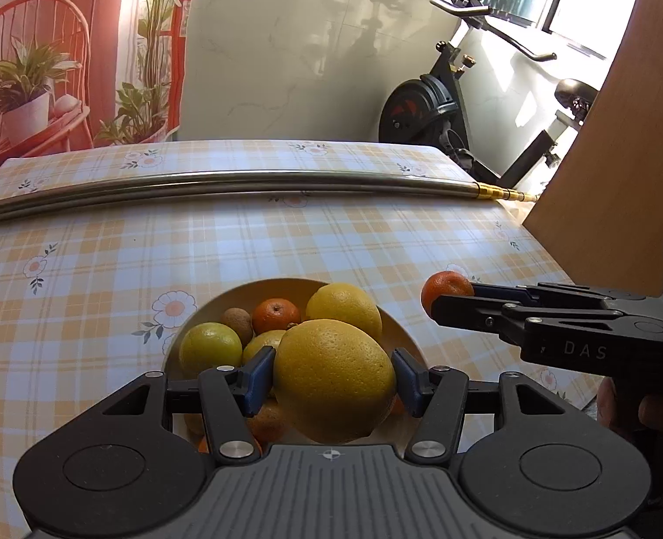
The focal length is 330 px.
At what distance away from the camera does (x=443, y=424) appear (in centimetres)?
6.7

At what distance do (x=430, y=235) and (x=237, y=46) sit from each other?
4.003 feet

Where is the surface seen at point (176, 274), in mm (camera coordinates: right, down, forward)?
(-144, 4, 280)

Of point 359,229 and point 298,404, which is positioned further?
point 359,229

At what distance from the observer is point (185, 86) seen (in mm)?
1108

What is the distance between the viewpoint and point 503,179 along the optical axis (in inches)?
36.12

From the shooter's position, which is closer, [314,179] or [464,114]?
[314,179]

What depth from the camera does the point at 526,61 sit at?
945 millimetres

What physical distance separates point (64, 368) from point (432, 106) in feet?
4.43

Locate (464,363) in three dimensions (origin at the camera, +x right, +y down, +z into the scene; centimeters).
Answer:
(12.6, 8.9, 28.2)

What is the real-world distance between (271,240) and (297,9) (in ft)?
4.22

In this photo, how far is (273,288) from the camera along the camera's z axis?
10.45 inches

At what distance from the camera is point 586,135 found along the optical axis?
0.41 metres

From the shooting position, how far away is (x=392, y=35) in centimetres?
127.0

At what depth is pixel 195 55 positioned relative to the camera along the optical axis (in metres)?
1.03

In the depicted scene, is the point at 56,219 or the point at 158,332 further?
the point at 56,219

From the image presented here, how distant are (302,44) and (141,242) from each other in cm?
130.6

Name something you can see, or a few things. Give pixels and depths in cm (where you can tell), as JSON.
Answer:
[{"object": "big dimpled yellow grapefruit", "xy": [334, 380], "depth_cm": 11.1}, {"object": "pale round bowl", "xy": [408, 335]}]
